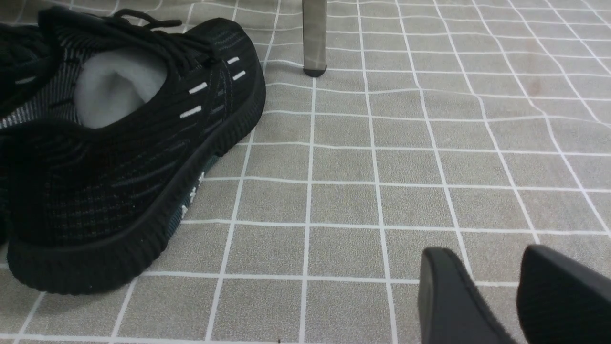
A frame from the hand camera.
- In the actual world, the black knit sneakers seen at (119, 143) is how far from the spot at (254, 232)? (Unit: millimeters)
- 104 millimeters
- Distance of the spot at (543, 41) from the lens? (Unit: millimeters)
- 499 millimeters
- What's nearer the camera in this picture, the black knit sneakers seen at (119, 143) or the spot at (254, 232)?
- the black knit sneakers seen at (119, 143)
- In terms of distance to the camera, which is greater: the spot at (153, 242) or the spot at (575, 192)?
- the spot at (575, 192)
